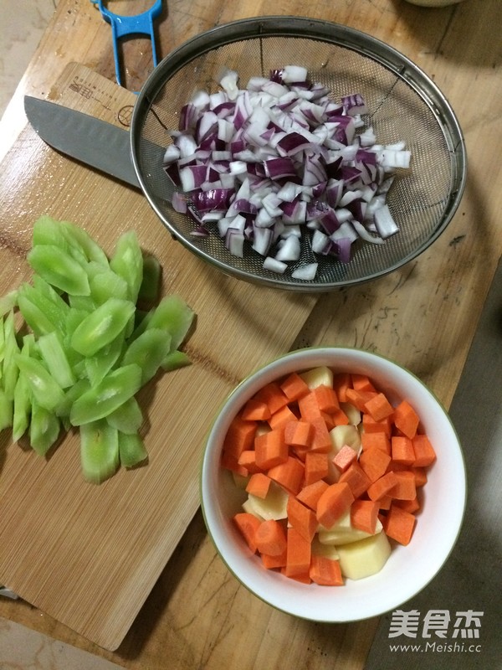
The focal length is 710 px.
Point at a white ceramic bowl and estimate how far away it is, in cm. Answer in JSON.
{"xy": [402, 558], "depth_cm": 43.5}
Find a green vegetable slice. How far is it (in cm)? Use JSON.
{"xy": [106, 395], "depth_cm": 47.5}
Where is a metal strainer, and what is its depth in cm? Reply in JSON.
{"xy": [340, 74], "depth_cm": 51.5}
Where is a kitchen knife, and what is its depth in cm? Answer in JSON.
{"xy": [83, 137], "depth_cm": 48.8}
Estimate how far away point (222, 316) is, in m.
0.494
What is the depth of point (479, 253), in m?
0.510
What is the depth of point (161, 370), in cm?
49.0
